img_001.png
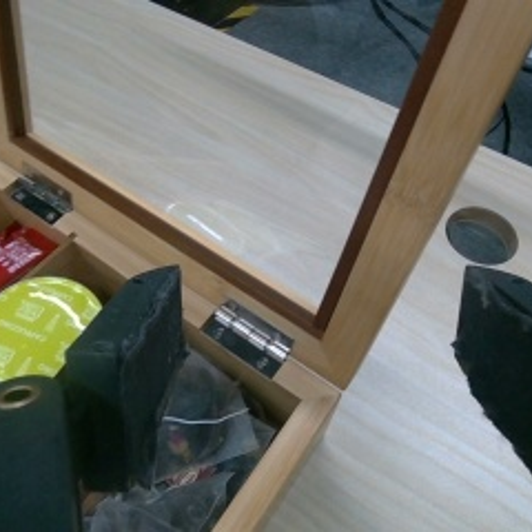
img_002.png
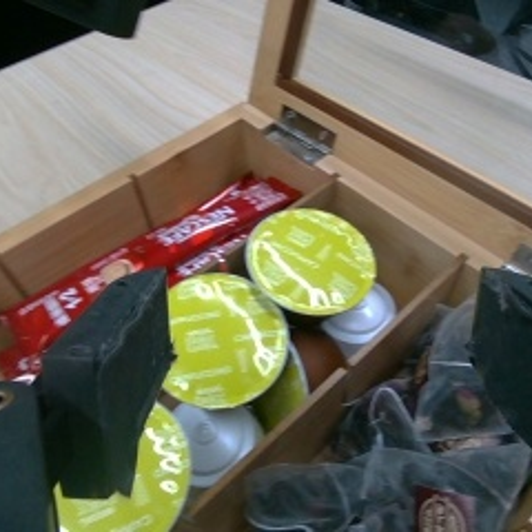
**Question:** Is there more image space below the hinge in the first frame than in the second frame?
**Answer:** no

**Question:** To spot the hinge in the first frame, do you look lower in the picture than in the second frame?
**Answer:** yes

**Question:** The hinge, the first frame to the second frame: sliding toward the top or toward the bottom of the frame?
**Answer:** toward the top

